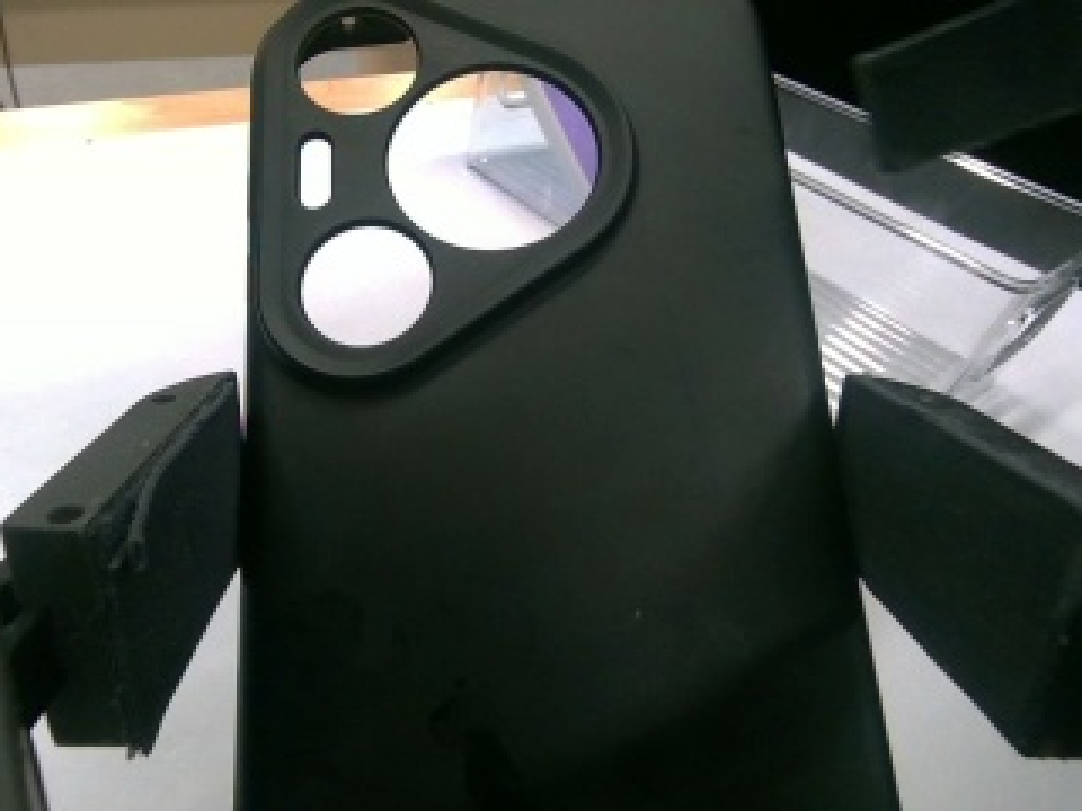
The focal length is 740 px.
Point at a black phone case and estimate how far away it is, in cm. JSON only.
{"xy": [552, 616], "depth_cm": 7.8}
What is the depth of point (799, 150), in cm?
33.8
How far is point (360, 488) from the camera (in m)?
0.083
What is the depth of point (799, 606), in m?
0.078
